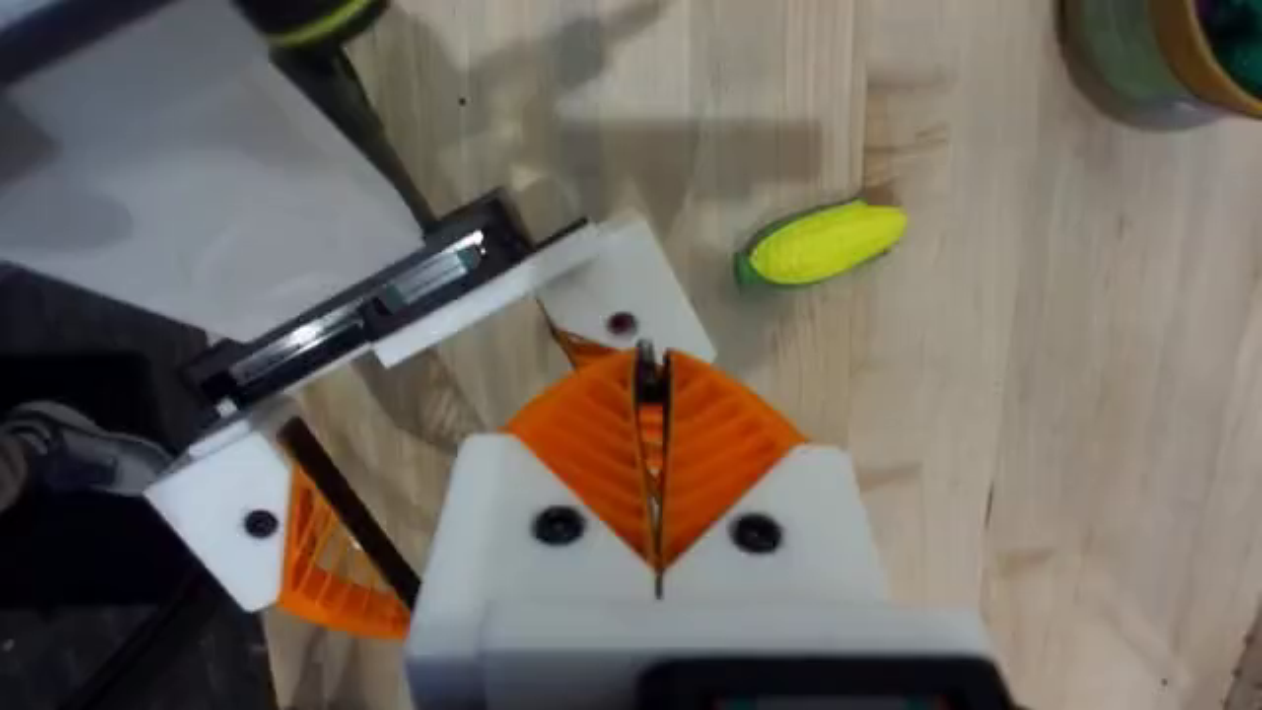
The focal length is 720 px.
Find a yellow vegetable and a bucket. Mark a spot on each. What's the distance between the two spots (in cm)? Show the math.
Yellow vegetable: pixel (825, 241), depth ≈ 36.6 cm
Bucket: pixel (1156, 48), depth ≈ 30.6 cm
Offset across the image ≈ 14.5 cm
Depth offset = 36.6 - 30.6 = 6.0 cm
Straight-line distance = sqrt(offset across the image^2 + depth offset^2) = sqrt(14.5^2 + 6.0^2) = 15.7 cm
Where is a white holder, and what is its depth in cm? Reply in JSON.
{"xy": [616, 298], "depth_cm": 22.2}
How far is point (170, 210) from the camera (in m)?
0.136
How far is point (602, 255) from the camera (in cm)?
21.6
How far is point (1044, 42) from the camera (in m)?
0.372
